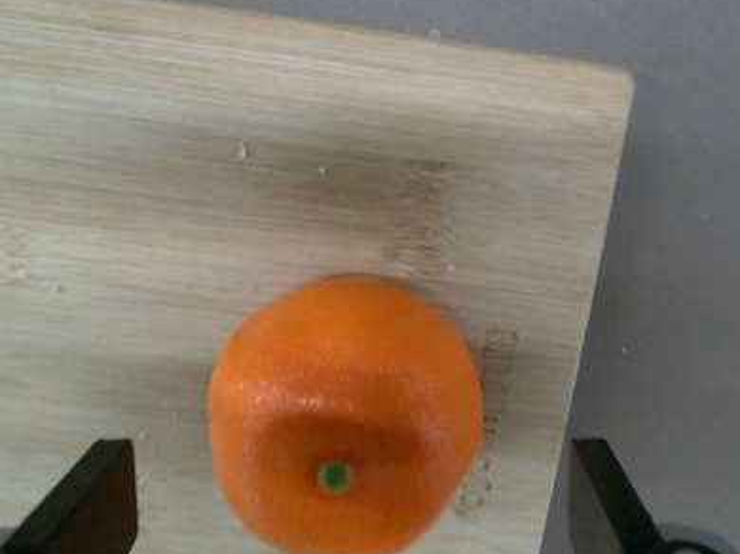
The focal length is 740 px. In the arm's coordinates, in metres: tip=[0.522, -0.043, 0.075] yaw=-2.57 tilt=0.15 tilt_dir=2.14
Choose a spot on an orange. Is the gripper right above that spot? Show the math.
Orange: pixel (344, 418)
Where the gripper would land: (357, 432)
Error right in the image ≈ -0.004 m
Error up in the image ≈ 0.004 m
Image right, in the arm's axes = (cos(yaw), sin(yaw)) = (cos(-2.57), sin(-2.57)) = (-0.841, -0.541)
Image up, in the arm's axes = (-sin(yaw), cos(yaw)) = (0.541, -0.841)
Move = error right × image right + error up × image up = -0.004 × (-0.841, -0.541) + 0.004 × (0.541, -0.841) = (0.006, -0.001) m
New position = tip + move = (0.522, -0.043) + (0.006, -0.001) = (0.528, -0.044) m
Distance to move = √(0.006² + (-0.001)²) = 0.006 m
Lined up (within 0.02 m)? 0.006 < 0.02, so yes
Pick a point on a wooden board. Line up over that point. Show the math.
Wooden board: pixel (167, 207)
Where the gripper would land: (357, 432)
Error right in the image ≈ -0.059 m
Error up in the image ≈ 0.040 m
Image right, in the arm's axes = (cos(yaw), sin(yaw)) = (cos(-2.57), sin(-2.57)) = (-0.841, -0.541)
Image up, in the arm's axes = (-sin(yaw), cos(yaw)) = (0.541, -0.841)
Move = error right × image right + error up × image up = -0.059 × (-0.841, -0.541) + 0.040 × (0.541, -0.841) = (0.071, -0.002) m
New position = tip + move = (0.522, -0.043) + (0.071, -0.002) = (0.593, -0.045) m
Distance to move = √(0.071² + (-0.002)²) = 0.071 m
Already lined up (within 0.02 m)? 0.071 ≥ 0.02, so no
